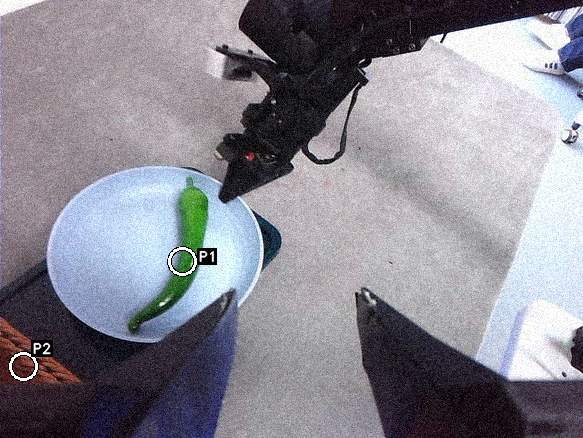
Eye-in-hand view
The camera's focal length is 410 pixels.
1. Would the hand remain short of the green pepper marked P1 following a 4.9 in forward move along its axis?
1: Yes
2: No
1
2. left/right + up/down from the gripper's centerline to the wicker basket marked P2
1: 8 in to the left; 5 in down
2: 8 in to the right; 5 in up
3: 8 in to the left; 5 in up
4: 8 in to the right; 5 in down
1
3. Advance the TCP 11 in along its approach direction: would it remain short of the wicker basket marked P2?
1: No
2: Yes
1
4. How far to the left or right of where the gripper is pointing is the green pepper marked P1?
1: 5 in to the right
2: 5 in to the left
2
